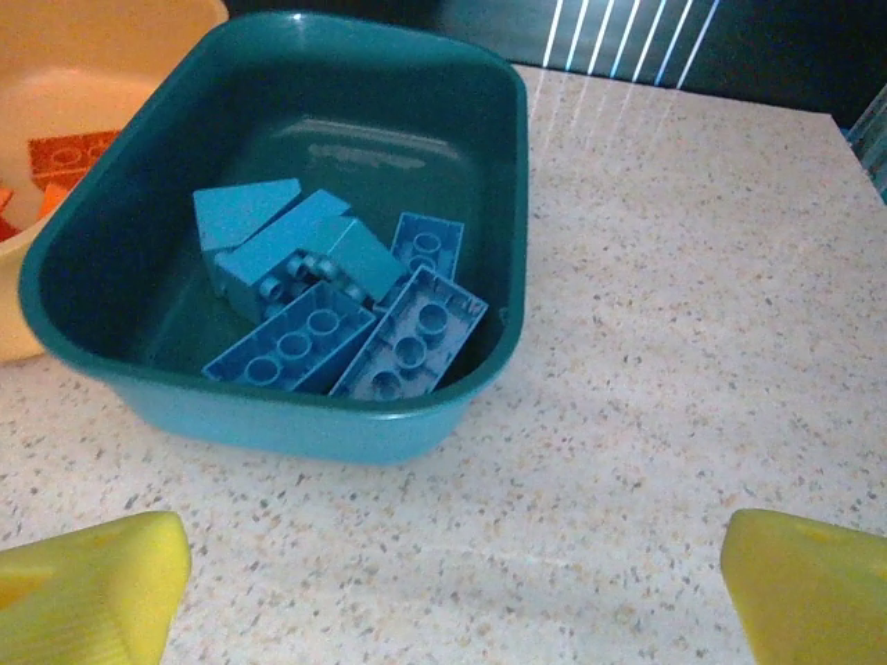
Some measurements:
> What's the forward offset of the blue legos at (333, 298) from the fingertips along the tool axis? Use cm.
14.7
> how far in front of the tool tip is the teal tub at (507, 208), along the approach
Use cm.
16.9
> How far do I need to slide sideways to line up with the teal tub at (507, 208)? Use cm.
right 2.5
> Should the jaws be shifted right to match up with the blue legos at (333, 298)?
no
